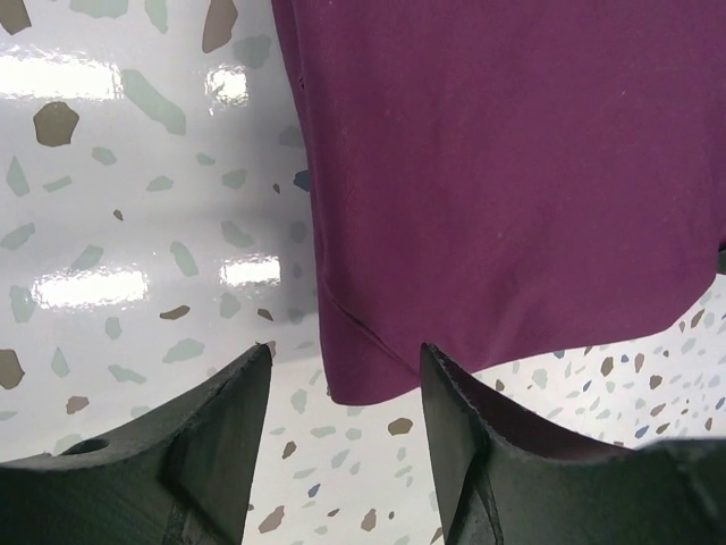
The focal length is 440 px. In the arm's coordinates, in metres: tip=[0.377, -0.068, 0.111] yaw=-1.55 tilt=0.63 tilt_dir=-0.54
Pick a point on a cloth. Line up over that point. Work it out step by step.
Cloth: at (517, 158)
Going straight down, the gripper lands at: (286, 267)
Offset right in the image: about 0.102 m
Offset up in the image: about 0.057 m
Image right, in the arm's axes = (cos(yaw), sin(yaw)) = (cos(-1.55), sin(-1.55)) = (0.021, -1.000)
Image up, in the arm's axes = (-sin(yaw), cos(yaw)) = (1.000, 0.021)
Move = offset right * image right + offset up * image up = 0.102 * (0.021, -1.000) + 0.057 * (1.000, 0.021) = (0.059, -0.101) m
New position = tip + move = (0.377, -0.068) + (0.059, -0.101) = (0.436, -0.169) m
Length of the move = sqrt(0.059^2 + (-0.101)^2) = 0.117 m
Lined up before the move (within 0.02 m)? 0.117 >= 0.02, so no
